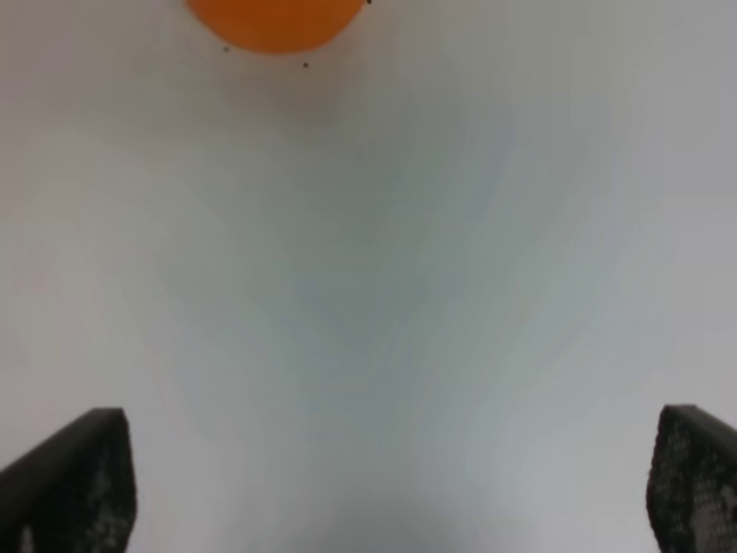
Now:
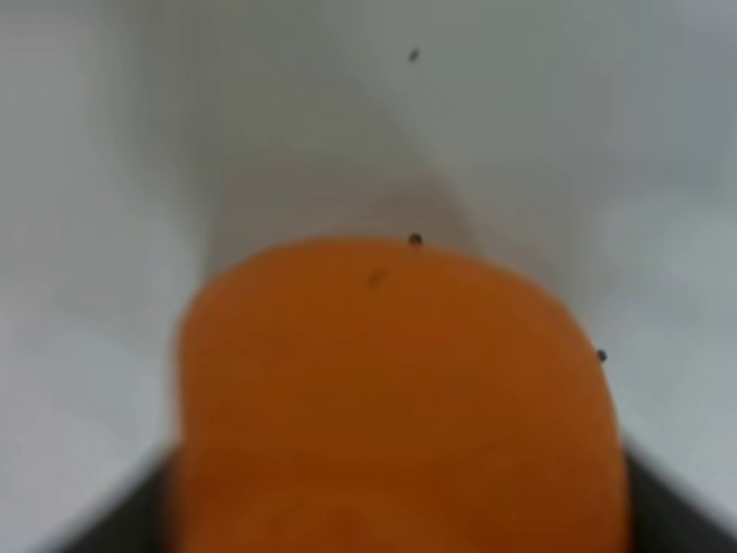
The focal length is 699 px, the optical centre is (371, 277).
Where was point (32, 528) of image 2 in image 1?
[83, 57]
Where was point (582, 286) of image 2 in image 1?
out of view
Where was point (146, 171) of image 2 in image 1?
out of view
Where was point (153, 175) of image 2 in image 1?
out of view
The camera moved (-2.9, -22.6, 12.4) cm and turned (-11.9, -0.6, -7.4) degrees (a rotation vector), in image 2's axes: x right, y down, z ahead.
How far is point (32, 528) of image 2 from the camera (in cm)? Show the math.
Same point in image 1: (83, 57)
Lens distortion: small
With the camera's turn undone = (83, 57) rotated by (11.9, 0.6, 7.4) degrees = (107, -155)
Parallax in y = -155 − 528 = -683 px
Pixels from centre = -155 − 277 = -432 px
Depth = (focal length × move down − pixels from centre × move ahead) ÷ parallax = (699 × (-22.6) − (-432) × 12.4) ÷ (-683) = (-15797.4 − (-5356.8)) ÷ (-683) = -10440.6 ÷ (-683) = 15.3 cm
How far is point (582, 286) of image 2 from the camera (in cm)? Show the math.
Same point in image 1: out of view, so can't triangulate
Estimated depth ≈ 13.5 cm
